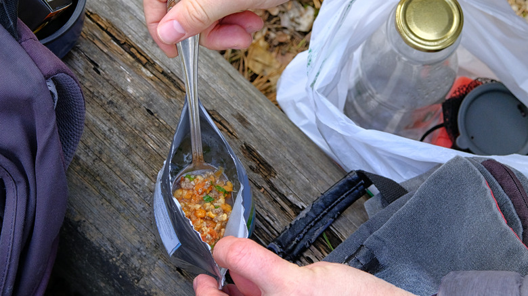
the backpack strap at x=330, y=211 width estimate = 2.5 cm.
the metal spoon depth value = 55.9 cm.
